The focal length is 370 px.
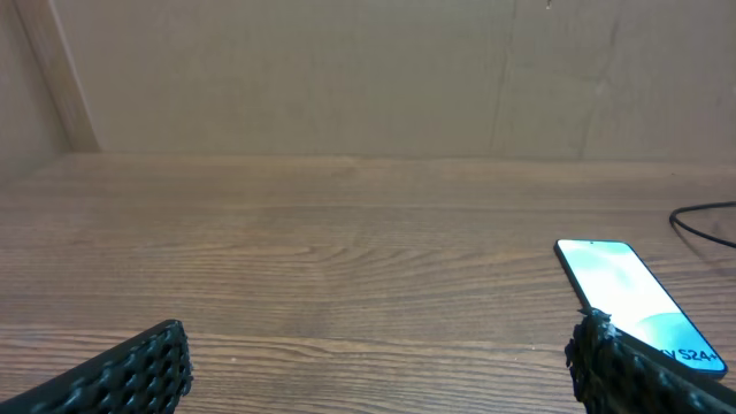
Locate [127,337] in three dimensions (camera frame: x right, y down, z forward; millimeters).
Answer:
(-198, 106, 302)

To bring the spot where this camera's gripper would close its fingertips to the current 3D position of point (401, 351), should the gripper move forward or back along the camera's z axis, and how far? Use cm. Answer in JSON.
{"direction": "forward", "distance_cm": 19.6}

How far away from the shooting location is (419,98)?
1.884ft

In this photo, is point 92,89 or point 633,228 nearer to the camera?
point 633,228

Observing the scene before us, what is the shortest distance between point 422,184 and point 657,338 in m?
0.317

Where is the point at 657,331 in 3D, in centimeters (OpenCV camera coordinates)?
(22.8, 9.8, 29.3)

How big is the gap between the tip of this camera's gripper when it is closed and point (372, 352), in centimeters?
21.0

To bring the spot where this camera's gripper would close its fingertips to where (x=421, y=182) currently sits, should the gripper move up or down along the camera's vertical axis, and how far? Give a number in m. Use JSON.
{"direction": "up", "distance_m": 0.070}

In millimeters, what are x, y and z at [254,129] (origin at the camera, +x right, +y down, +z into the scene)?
(-187, -128, 611)

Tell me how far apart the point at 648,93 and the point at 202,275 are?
2.153 ft

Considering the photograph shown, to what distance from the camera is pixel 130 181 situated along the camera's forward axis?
1.812ft

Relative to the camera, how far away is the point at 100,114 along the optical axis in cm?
61.0

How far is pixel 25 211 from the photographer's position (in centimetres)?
47.9

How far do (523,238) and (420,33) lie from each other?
320mm

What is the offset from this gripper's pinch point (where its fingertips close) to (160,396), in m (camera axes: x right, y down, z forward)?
(-0.046, 0.008, -0.013)

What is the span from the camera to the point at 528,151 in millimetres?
607

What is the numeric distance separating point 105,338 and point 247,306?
11.3 centimetres

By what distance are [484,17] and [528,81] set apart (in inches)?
4.49

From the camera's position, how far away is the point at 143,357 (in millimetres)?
75

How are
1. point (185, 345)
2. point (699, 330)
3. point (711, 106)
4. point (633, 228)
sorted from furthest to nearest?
point (711, 106), point (633, 228), point (699, 330), point (185, 345)

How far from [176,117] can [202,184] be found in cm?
15.2

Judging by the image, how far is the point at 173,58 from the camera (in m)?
0.560

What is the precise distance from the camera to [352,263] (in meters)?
0.382

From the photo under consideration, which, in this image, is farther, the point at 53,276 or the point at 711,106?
the point at 711,106

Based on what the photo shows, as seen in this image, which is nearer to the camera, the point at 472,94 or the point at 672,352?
the point at 672,352

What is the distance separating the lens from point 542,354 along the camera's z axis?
11.25 inches

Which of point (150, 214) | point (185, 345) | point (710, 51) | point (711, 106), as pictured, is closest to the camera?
point (185, 345)
